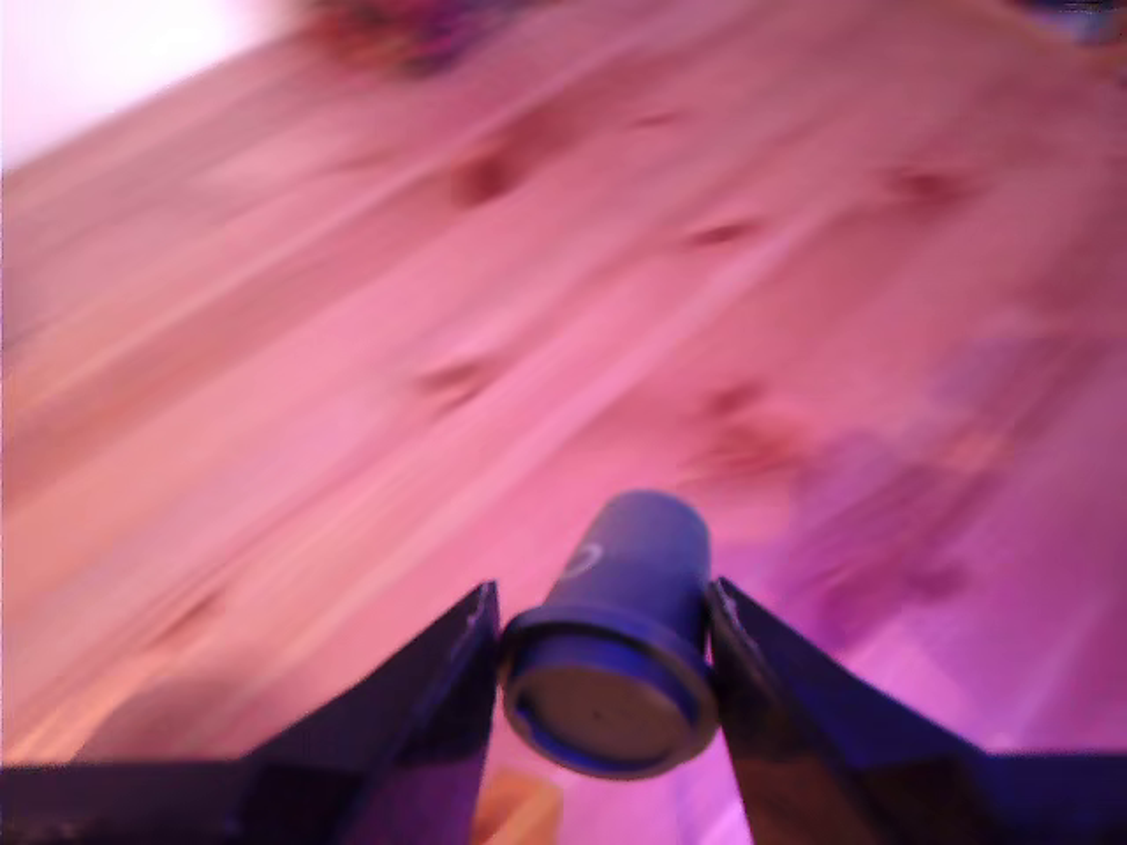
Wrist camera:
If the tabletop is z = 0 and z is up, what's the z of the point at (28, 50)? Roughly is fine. Approximately 7 centimeters
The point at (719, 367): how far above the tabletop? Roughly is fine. Approximately 0 centimeters
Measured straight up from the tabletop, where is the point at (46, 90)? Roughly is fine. Approximately 5 centimeters
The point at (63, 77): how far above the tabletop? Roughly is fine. Approximately 5 centimeters
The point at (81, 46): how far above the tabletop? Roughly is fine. Approximately 6 centimeters
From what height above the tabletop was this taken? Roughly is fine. Approximately 28 centimeters
